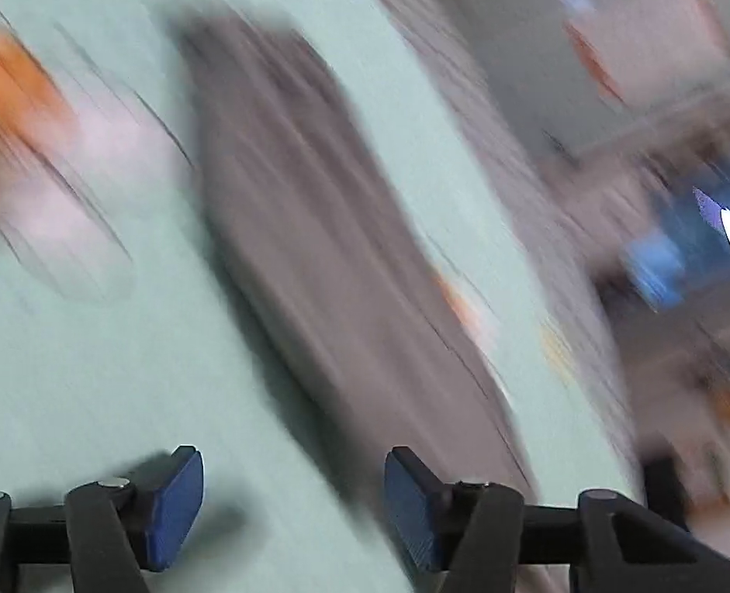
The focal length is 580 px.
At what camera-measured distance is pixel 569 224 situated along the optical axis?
2.433 meters

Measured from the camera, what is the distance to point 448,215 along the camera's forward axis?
1.766 feet

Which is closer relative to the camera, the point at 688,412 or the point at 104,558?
the point at 104,558

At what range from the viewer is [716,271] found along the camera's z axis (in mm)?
3120

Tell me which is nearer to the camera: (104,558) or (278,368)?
(104,558)

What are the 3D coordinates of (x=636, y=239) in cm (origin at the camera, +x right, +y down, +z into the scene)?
(122.6, -26.3, 238.9)

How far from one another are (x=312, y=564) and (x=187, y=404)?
0.252 ft

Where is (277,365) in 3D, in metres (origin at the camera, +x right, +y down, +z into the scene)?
(-0.034, 0.027, 0.223)

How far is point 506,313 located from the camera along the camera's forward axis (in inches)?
23.71

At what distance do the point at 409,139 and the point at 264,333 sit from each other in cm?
35.0

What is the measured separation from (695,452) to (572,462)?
6.668 ft

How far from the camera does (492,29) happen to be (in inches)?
82.91

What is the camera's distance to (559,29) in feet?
6.724

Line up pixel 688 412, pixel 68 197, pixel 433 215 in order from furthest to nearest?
pixel 688 412 > pixel 433 215 > pixel 68 197

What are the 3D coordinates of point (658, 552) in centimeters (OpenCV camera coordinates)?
(4.7, 3.9, 7.6)

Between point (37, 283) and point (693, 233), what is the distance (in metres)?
3.702

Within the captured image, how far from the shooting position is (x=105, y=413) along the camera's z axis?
0.146m

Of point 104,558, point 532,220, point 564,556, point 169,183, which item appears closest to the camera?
point 104,558

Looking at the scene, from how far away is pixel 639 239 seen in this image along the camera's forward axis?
2.386 meters

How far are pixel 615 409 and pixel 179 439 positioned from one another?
1.300 m

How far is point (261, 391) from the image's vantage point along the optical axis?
20.8 centimetres

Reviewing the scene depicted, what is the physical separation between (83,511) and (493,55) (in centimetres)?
238.7

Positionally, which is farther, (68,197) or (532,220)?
(532,220)
